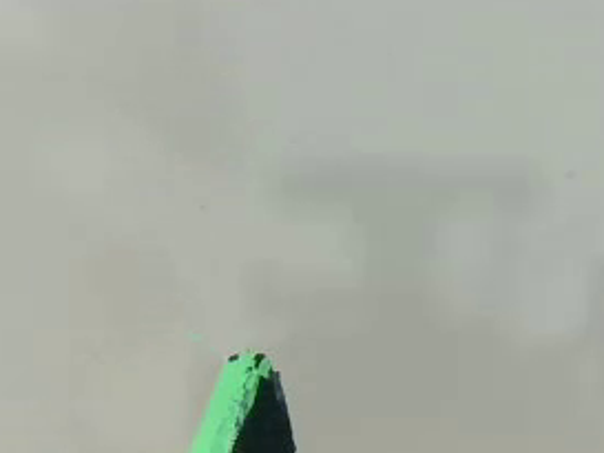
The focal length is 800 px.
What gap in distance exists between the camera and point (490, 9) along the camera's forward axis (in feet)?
0.82

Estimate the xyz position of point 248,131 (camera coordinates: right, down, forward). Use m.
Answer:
(-0.017, -0.030, 0.255)

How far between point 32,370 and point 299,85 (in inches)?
5.12

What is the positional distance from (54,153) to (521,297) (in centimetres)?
15.9

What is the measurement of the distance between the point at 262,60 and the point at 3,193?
98 millimetres

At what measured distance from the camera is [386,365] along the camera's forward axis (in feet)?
0.82

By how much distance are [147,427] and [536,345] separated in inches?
5.04

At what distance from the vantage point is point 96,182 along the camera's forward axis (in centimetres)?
25.9

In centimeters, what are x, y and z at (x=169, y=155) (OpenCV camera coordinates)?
(-4.3, -2.2, 25.7)

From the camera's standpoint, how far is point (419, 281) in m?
0.25

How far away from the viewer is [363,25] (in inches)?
9.96

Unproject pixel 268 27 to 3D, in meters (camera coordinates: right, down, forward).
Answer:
(-0.012, -0.064, 0.255)

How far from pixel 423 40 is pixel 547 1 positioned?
0.04m

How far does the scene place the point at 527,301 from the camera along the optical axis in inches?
9.71

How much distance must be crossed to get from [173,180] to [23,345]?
0.251 feet

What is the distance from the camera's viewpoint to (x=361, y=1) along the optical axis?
0.25 meters

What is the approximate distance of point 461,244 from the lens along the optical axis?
0.817ft

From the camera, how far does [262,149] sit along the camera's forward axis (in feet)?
0.84
